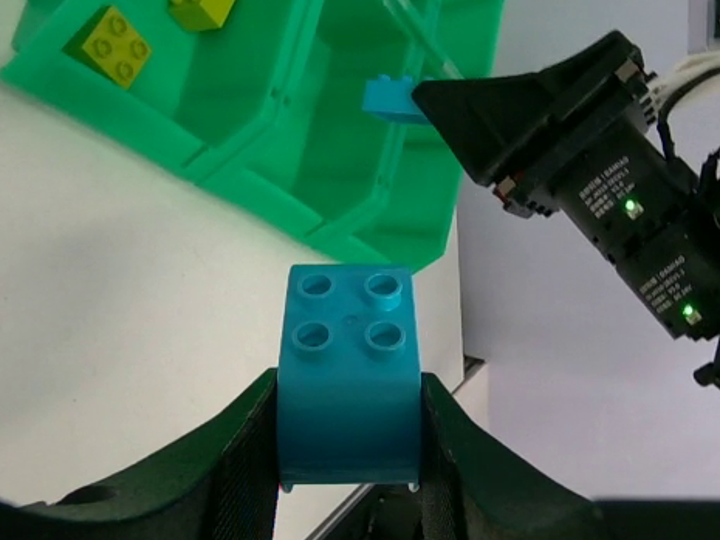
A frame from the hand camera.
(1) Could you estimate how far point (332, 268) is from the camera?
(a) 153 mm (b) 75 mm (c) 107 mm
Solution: a
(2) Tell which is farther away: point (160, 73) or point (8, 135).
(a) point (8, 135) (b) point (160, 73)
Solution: b
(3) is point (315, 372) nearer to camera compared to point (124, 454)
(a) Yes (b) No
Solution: a
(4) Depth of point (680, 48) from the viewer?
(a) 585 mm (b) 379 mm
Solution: a
